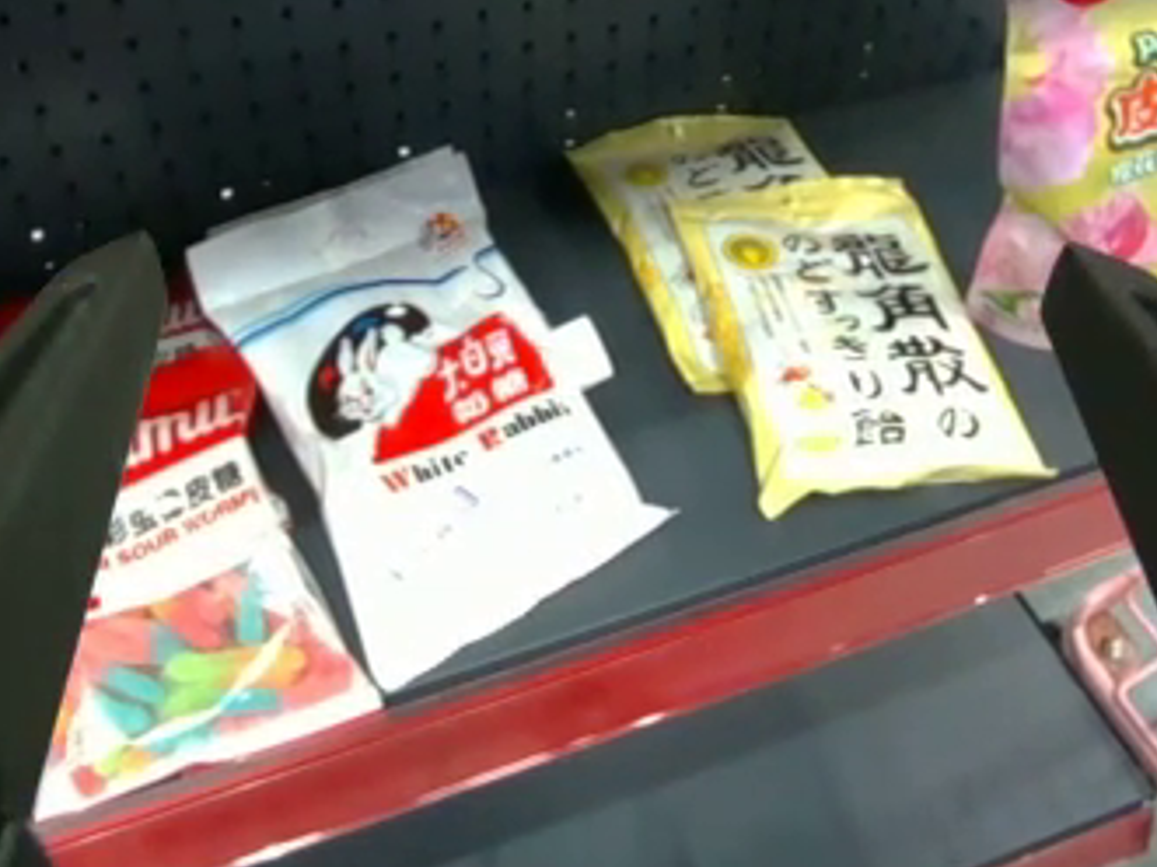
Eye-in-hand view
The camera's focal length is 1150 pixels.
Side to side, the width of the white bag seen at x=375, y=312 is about 11.9 cm.
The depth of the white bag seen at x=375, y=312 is 50.2 cm.
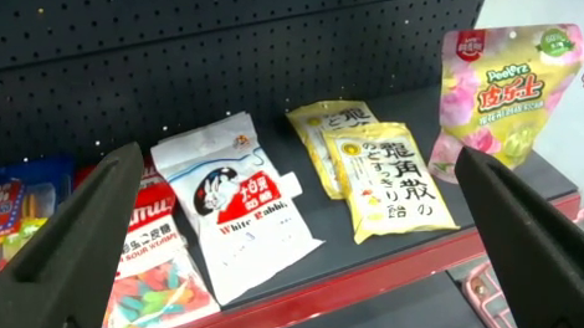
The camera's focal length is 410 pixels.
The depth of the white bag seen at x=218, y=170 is 50.2 cm.
